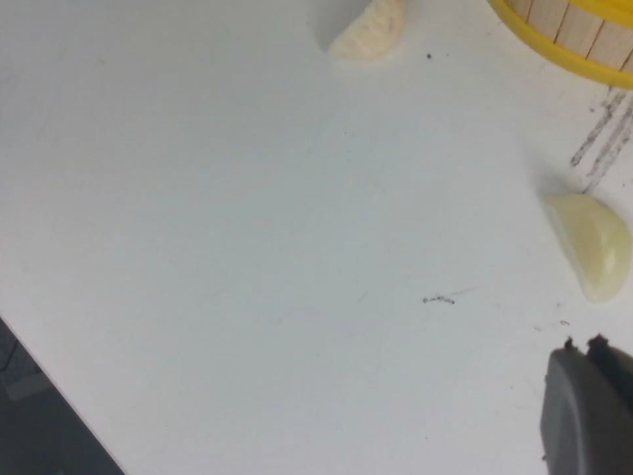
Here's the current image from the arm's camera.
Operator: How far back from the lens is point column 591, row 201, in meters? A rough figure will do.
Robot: Somewhere near 0.29 m.
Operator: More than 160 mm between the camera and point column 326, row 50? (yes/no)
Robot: Yes
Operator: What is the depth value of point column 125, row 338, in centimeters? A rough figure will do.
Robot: Point column 125, row 338 sits about 34 cm away.
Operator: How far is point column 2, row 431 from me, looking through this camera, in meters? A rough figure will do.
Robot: Somewhere near 0.54 m.
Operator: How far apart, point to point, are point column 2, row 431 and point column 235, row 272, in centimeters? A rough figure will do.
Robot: 35 cm or so.
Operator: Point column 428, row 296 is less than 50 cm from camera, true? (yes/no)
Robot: Yes
